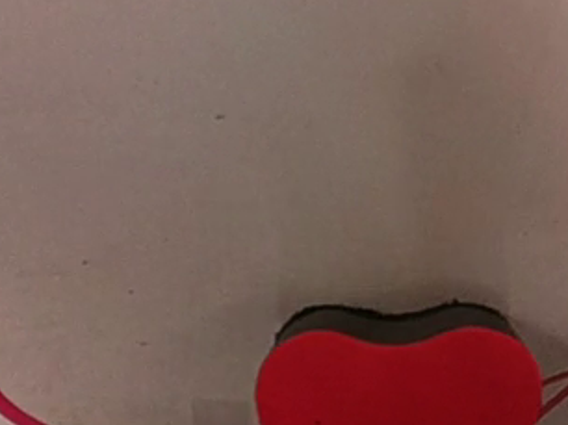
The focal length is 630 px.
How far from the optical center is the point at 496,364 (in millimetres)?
78

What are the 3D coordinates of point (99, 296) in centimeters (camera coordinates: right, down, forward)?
(-3.0, 1.3, 9.9)

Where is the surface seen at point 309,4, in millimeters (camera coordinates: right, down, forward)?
(2, -22, 63)

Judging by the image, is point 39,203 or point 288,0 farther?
point 39,203

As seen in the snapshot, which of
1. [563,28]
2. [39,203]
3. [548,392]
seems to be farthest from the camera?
[548,392]

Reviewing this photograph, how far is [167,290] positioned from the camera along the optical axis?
96mm

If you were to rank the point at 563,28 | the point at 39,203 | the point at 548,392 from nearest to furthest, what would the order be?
the point at 563,28, the point at 39,203, the point at 548,392

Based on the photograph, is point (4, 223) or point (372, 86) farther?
point (4, 223)

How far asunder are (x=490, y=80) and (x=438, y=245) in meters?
0.026

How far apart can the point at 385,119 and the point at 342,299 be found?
32mm

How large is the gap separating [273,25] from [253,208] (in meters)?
0.026

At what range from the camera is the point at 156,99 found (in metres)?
0.073

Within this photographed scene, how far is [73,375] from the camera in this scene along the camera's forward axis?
11.7 cm

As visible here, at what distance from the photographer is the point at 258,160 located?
0.078 metres

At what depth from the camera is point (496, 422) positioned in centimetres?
7.8

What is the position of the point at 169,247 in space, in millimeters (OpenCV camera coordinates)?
(-16, 5, 90)

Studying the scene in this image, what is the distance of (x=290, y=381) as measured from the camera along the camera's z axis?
0.082 metres

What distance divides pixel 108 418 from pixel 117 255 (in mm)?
52

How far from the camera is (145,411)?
0.402ft

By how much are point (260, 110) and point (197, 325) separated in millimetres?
43

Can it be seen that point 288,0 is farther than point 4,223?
No

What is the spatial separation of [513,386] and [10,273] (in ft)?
0.259

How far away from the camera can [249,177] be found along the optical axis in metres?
0.080
